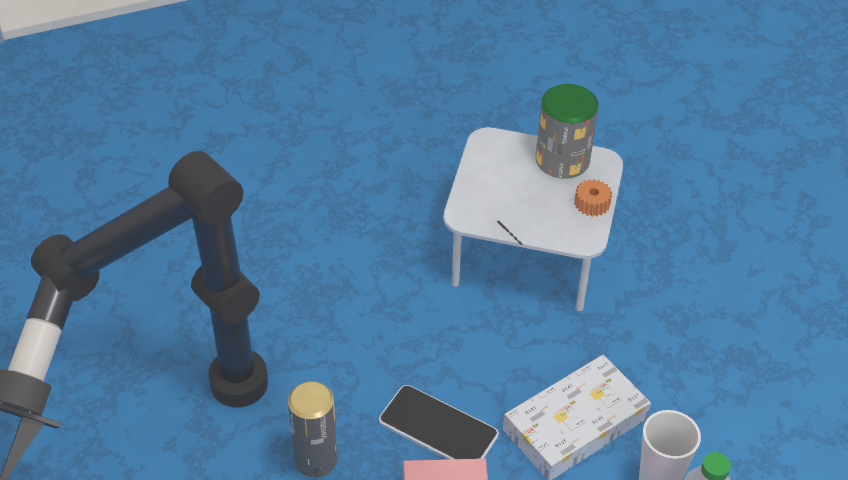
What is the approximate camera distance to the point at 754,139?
204.6 cm

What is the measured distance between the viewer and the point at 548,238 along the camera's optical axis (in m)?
1.73

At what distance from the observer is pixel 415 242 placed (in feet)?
6.23

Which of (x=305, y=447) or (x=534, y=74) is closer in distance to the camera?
(x=305, y=447)

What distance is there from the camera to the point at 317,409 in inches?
60.88

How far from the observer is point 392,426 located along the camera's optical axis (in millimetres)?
1682

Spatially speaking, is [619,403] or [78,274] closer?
[78,274]

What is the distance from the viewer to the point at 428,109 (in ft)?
6.83

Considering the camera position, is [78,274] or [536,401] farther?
[536,401]

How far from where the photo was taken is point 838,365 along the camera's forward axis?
176.5 centimetres

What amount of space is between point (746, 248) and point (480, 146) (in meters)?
0.41

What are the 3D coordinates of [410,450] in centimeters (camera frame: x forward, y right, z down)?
(166.9, -1.7, 26.0)

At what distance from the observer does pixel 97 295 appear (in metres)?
1.83

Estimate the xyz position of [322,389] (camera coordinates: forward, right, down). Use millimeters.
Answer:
(1565, -118, 173)

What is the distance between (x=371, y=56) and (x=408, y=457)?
75.4cm

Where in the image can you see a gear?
[593, 197]

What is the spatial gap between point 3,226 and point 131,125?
0.26 metres

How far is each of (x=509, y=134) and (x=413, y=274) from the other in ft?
0.77

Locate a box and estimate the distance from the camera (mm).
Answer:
[576, 417], 1661 mm
